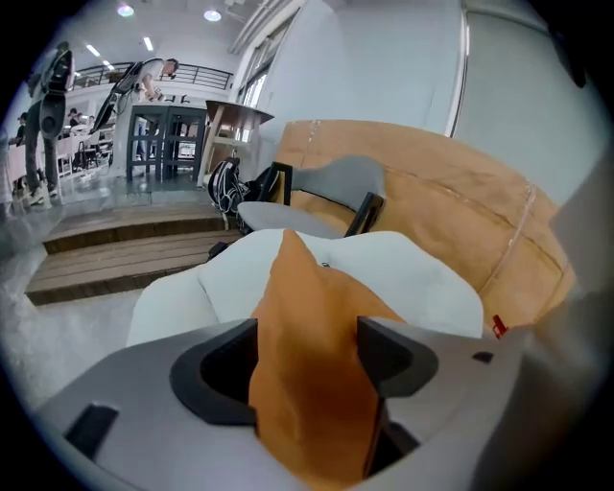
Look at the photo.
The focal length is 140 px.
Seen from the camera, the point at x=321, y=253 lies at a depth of 269 mm.
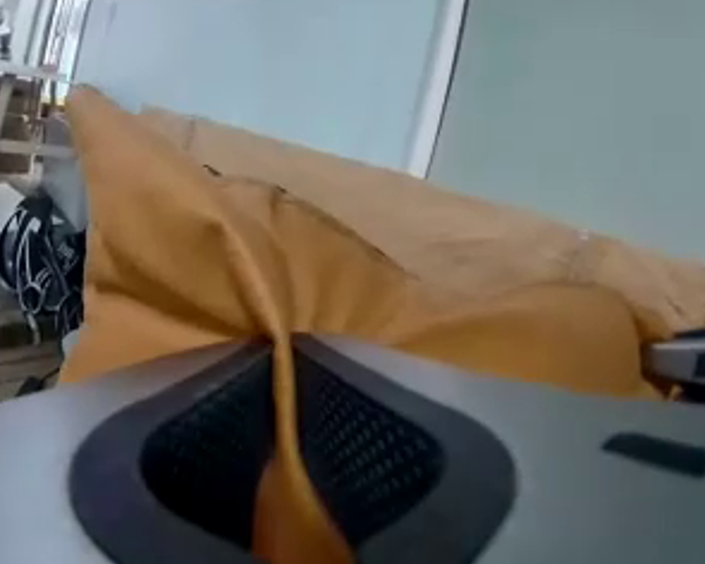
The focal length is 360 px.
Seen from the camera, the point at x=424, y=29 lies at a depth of 762 mm.
